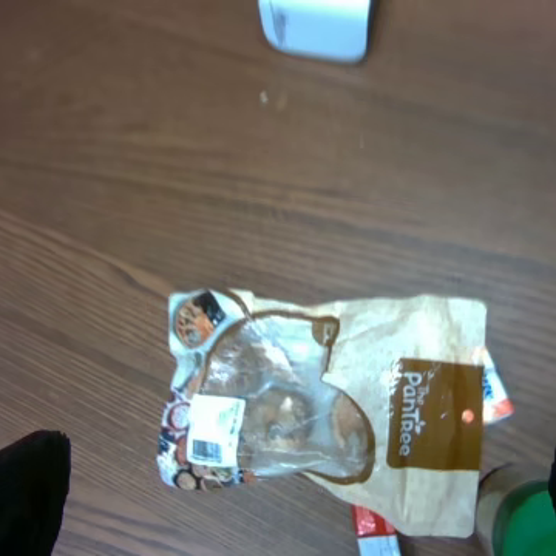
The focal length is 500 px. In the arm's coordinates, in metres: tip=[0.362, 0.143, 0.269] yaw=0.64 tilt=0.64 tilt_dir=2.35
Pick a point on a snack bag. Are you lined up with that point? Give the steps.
Snack bag: pixel (326, 391)
Where the gripper would land if it went straight down: (352, 404)
Gap right in the picture ≈ -0.018 m
Gap up in the picture ≈ 0.007 m
Picture right, in the arm's axes = (cos(yaw), sin(yaw)) = (cos(0.64), sin(0.64)) = (0.802, 0.597)
Picture up, in the arm's axes = (-sin(yaw), cos(yaw)) = (-0.597, 0.802)
Move = gap right × picture right + gap up × picture up = -0.018 × (0.802, 0.597) + 0.007 × (-0.597, 0.802) = (-0.019, -0.005) m
Goal = tip + move = (0.362, 0.143) + (-0.019, -0.005) = (0.343, 0.138) m
Length of the move = √((-0.019)² + (-0.005)²) = 0.01965 m
Lined up (within 0.02 m)? 0.01965 < 0.02, so yes
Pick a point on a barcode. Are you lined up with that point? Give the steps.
Barcode: pixel (206, 450)
Where the gripper would land if it went straight down: (352, 404)
Gap right in the picture ≈ -0.102 m
Gap up in the picture ≈ -0.033 m
Picture right, in the arm's axes = (cos(yaw), sin(yaw)) = (cos(0.64), sin(0.64)) = (0.802, 0.597)
Picture up, in the arm's axes = (-sin(yaw), cos(yaw)) = (-0.597, 0.802)
Move = gap right × picture right + gap up × picture up = -0.102 × (0.802, 0.597) + (-0.033) × (-0.597, 0.802) = (-0.062, -0.087) m
Goal = tip + move = (0.362, 0.143) + (-0.062, -0.087) = (0.300, 0.056) m
Length of the move = √((-0.062)² + (-0.087)²) = 0.107 m
Lined up (within 0.02 m)? 0.107 ≥ 0.02, so no
